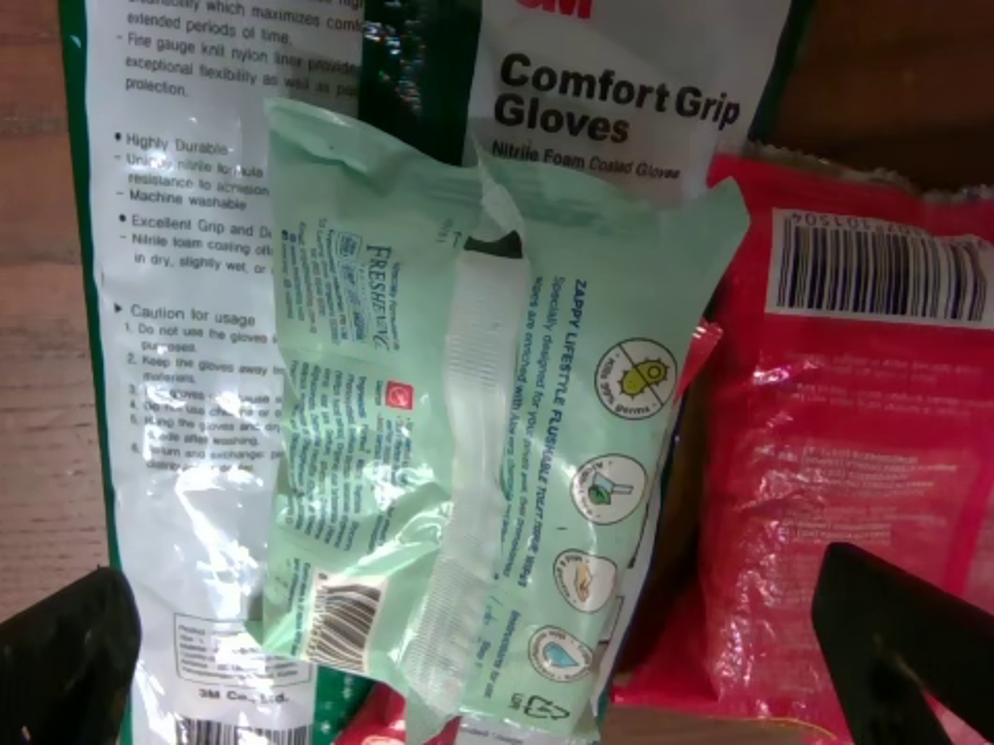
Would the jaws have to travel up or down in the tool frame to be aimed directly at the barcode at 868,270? up
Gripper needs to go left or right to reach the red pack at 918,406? right
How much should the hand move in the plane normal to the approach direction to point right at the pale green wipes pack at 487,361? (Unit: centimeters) 0.5 right / 2.6 up
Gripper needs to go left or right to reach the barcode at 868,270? right
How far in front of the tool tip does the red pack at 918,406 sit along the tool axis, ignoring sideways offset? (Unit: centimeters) 4.3
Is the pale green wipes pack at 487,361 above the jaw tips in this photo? Yes.
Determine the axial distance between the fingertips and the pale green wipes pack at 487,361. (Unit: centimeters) 3.0
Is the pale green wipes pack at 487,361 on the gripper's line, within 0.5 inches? No.
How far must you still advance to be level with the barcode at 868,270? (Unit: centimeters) 5.2
